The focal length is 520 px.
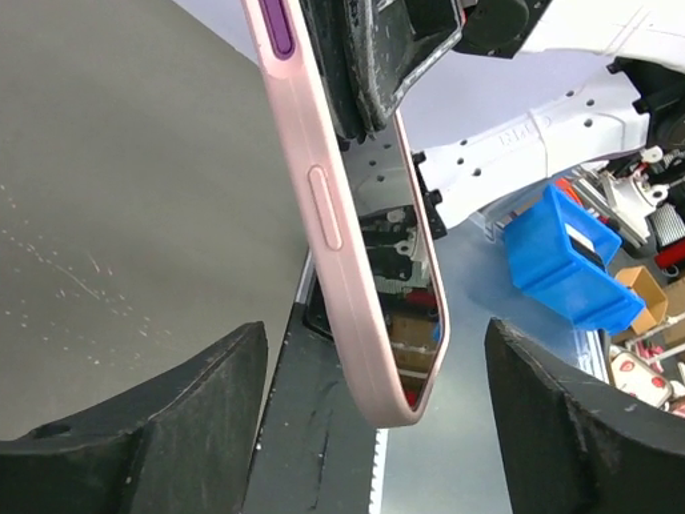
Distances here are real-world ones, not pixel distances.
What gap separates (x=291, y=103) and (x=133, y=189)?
405 mm

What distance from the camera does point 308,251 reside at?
1.862 feet

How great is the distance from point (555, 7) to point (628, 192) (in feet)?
3.896

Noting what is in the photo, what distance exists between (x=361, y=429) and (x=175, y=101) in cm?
38.7

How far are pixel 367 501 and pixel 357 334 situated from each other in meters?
0.383

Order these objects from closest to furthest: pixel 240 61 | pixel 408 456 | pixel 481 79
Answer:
pixel 408 456, pixel 240 61, pixel 481 79

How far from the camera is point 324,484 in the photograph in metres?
0.427

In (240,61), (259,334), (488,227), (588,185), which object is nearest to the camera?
(259,334)

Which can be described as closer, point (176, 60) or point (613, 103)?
point (613, 103)

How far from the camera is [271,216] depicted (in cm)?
56.2

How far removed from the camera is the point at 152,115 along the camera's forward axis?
530 millimetres

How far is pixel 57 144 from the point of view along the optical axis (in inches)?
17.59

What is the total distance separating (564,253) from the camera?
2.431 ft

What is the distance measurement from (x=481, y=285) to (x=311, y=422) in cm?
39.2

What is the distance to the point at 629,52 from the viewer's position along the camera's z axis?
1.159 ft

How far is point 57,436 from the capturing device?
2.80 inches

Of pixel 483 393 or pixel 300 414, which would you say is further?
pixel 483 393

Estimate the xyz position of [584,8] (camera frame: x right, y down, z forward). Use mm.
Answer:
(147, -151, 309)

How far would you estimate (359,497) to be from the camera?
17.34 inches

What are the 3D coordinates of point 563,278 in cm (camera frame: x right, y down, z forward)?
(33.6, 3.3, 77.3)

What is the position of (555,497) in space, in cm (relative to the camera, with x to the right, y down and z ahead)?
(3.7, 4.2, 8.7)

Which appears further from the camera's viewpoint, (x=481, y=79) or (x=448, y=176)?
(x=481, y=79)

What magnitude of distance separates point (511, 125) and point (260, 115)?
31.2 centimetres
